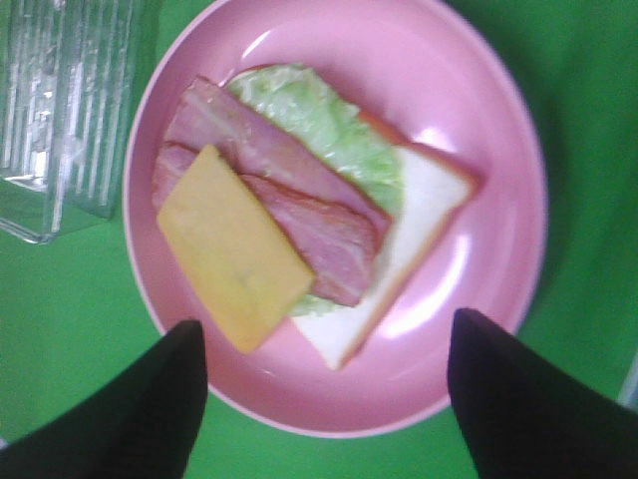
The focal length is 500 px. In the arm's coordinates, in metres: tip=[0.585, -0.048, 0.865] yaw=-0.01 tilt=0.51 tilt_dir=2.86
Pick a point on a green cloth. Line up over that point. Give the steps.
Green cloth: pixel (76, 323)
Spot straight below the gripper: (430, 245)
Offset right in the image: about -0.248 m
Offset up in the image: about -0.094 m
Image right, in the arm's axes = (cos(yaw), sin(yaw)) = (cos(-0.01), sin(-0.01)) = (1.000, -0.010)
Image up, in the arm's axes = (-sin(yaw), cos(yaw)) = (0.010, 1.000)
Move = offset right * image right + offset up * image up = -0.248 * (1.000, -0.010) + (-0.094) * (0.010, 1.000) = (-0.249, -0.092) m
Target = tip + move = (0.585, -0.048) + (-0.249, -0.092) = (0.336, -0.140) m
Length of the move = sqrt((-0.249)^2 + (-0.092)^2) = 0.265 m
Lined up already (within 0.02 m)? 0.265 >= 0.02, so no
